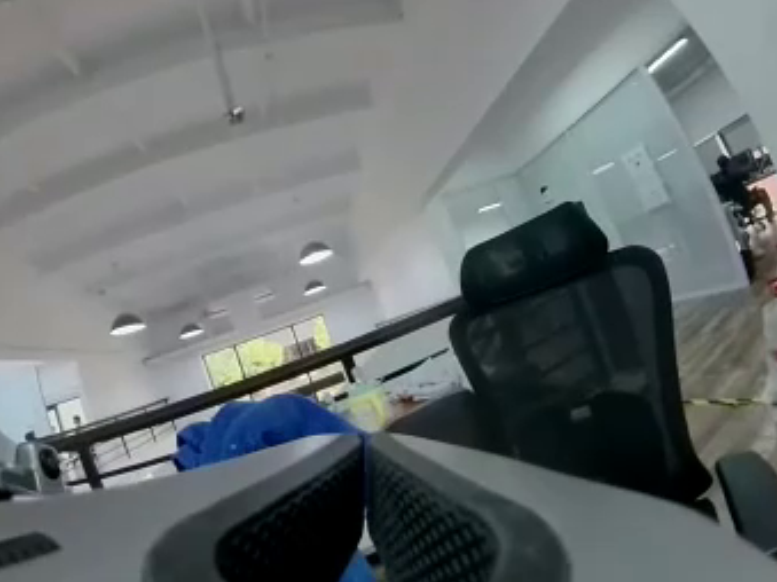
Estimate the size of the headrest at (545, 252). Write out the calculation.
Actual size ≈ 34.8 cm
Opposite edges: (461, 294), (599, 226)
Apparent size = √((599 - 461)² + (294 - 226)²) = 154 px
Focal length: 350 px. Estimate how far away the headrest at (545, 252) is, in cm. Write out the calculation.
Distance from the camera = focal length × actual size / apparent size = 350 × 34.8 / 154 = 79.1 cm
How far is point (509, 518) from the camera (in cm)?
5.2
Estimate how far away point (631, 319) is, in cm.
62.5
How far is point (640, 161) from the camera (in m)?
2.985
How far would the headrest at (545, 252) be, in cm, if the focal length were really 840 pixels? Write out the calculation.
Distance from the camera = focal length × actual size / apparent size = 840 × 34.8 / 154 = 189.8 cm
